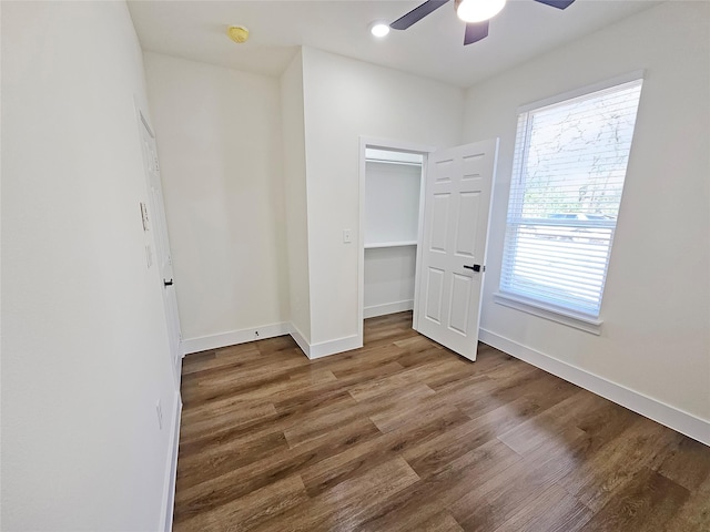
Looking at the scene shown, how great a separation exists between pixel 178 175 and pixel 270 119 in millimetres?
1029

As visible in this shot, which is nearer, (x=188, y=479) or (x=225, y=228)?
(x=188, y=479)

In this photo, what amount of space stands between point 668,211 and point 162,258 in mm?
3571

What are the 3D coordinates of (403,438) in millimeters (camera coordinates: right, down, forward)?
(313, 1118, 1844)

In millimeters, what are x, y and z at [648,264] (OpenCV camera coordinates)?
(2038, -12, 1976)

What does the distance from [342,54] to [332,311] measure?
7.50 ft

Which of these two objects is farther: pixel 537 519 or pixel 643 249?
pixel 643 249

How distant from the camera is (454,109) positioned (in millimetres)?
3102

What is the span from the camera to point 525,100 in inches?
102

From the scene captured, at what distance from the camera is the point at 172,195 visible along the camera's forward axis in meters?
2.57

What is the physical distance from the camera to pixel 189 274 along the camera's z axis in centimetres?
275

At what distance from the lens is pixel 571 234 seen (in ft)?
7.70

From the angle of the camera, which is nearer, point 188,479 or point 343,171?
point 188,479

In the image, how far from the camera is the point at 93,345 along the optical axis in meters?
0.79

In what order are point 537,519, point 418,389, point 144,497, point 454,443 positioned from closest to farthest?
point 144,497 < point 537,519 < point 454,443 < point 418,389

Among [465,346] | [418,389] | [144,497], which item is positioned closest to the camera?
[144,497]

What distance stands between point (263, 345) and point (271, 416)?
3.62ft

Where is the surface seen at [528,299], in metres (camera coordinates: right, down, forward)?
(1.65, 0.32, 2.71)

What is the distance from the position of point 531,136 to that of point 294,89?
7.13 feet

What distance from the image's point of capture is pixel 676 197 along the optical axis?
72.6 inches

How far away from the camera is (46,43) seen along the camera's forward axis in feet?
2.33

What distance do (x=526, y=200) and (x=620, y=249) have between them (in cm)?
83

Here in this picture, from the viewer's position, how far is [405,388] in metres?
2.35
